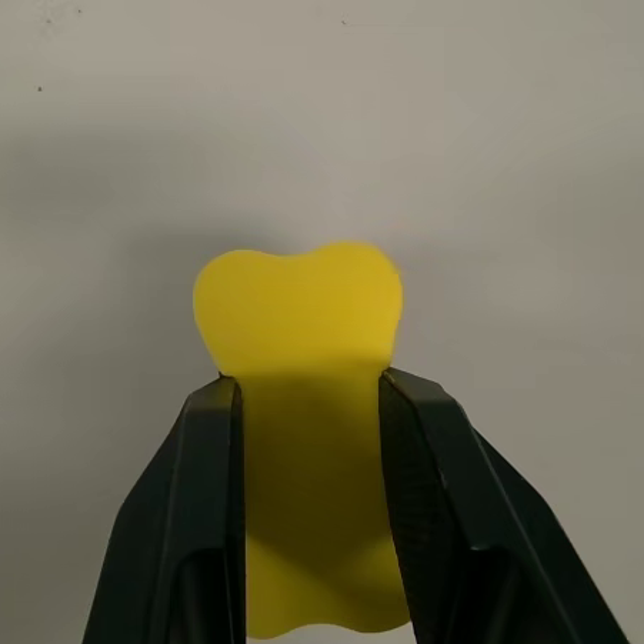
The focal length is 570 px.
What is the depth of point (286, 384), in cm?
9.3
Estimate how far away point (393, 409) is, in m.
0.09
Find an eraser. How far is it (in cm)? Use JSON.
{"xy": [297, 327], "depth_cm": 9.5}
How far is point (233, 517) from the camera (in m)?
0.07
